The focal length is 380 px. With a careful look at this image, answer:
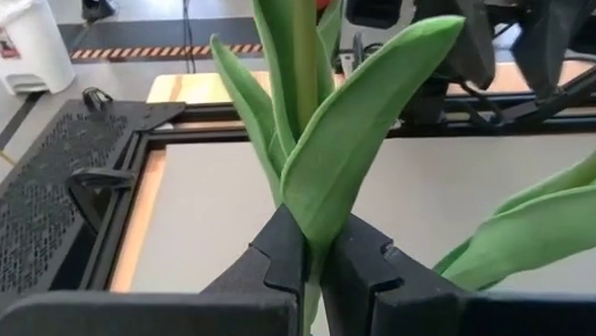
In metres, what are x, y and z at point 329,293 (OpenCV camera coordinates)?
(0.007, 0.029, 0.089)

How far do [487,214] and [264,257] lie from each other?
400 mm

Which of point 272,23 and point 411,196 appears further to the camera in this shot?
point 411,196

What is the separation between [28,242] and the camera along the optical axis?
0.694 m

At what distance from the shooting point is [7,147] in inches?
67.27

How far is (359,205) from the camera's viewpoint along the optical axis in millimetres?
416

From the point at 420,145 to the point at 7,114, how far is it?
222.8cm

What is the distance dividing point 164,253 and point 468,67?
0.314 m

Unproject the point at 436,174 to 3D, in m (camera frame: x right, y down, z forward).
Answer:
(0.161, 0.007, 0.448)

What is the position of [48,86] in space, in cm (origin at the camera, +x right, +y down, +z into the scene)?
(-138.2, -45.1, 196.3)

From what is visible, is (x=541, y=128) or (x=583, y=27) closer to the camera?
(x=583, y=27)

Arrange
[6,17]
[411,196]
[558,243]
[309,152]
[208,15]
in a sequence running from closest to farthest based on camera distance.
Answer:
[309,152], [558,243], [411,196], [6,17], [208,15]

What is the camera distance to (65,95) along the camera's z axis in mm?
1983

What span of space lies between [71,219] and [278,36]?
0.805m

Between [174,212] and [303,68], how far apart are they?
1.161 feet

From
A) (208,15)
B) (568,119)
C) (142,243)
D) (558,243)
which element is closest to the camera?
(558,243)

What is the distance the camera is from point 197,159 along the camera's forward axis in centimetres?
46.0

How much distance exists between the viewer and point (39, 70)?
6.160 ft

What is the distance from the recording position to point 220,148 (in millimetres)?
470

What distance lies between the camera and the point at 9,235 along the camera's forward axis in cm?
70.3

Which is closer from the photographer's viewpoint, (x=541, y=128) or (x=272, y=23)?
(x=272, y=23)

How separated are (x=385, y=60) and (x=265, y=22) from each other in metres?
0.032

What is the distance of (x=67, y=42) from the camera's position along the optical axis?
2.383 meters
